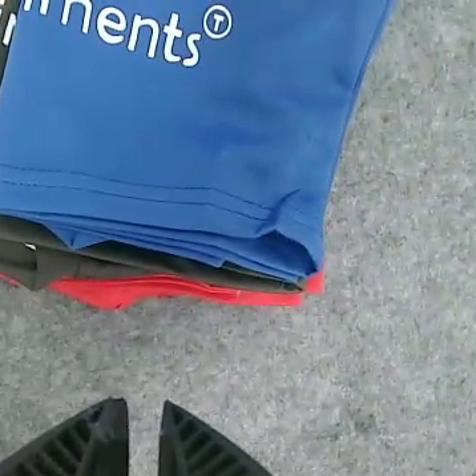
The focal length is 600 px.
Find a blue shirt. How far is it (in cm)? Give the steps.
Location: (180, 120)
Edges: (0, 90), (343, 139)
Span in pixels = sqrt((343 - 0)^2 + (139 - 90)^2) = 346 px
Real span: about 14.2 cm
Depth = focal length * real span / span in pixels = 600 * 14.2 / 346 = 24.6 cm
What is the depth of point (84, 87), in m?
0.23
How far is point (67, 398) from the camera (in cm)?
28.7
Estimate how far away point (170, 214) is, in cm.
23.1
